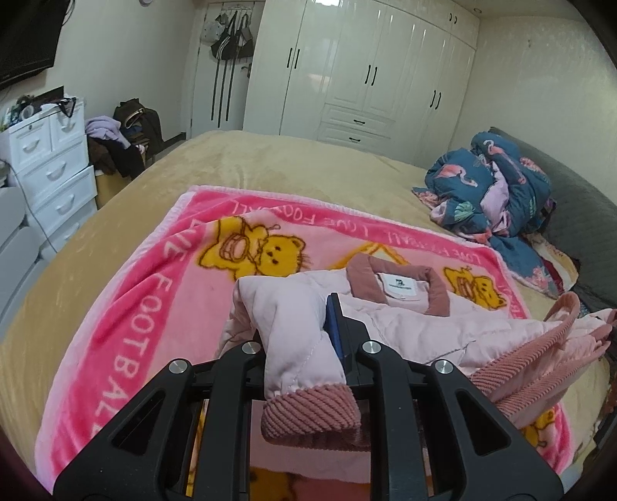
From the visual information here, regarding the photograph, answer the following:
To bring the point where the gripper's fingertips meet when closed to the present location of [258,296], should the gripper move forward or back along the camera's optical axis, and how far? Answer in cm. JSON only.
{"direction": "back", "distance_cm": 3.3}

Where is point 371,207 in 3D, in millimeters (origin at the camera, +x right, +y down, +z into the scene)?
(224, -133, 813)

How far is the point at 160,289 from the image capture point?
1.137 feet

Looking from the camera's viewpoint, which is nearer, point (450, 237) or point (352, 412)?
point (352, 412)

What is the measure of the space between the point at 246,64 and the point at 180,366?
3.156 m

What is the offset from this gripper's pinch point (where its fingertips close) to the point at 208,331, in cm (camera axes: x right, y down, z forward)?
(-14.9, 9.5, 18.8)

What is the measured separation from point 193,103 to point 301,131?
62.83 inches

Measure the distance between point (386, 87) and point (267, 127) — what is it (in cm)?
132.9

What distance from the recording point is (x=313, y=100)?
207.2cm

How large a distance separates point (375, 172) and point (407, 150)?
5.263 feet

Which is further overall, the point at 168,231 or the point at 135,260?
the point at 168,231

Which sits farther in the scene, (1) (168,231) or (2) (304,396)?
(1) (168,231)

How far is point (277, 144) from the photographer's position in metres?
1.256

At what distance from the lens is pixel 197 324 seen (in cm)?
32.2

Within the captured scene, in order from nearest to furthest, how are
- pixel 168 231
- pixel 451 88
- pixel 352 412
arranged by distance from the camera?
pixel 352 412, pixel 168 231, pixel 451 88

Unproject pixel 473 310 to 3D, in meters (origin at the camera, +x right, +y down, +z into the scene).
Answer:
(0.372, 0.147, 0.425)

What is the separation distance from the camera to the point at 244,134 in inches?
52.67

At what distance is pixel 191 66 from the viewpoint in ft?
6.896

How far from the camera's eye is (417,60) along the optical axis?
1.735 metres

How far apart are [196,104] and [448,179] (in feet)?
9.979

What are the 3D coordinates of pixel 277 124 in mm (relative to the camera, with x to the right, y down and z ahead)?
(-321, -1253, 2216)

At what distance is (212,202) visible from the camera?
0.575 metres

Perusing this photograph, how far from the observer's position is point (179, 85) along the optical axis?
85.08 inches

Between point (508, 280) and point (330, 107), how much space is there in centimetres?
220.9

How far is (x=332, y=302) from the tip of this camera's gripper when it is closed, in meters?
0.028

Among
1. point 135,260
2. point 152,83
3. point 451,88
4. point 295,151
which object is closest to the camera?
point 135,260

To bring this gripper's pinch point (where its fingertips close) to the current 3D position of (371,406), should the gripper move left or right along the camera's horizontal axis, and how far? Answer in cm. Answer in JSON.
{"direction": "right", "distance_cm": 1.9}
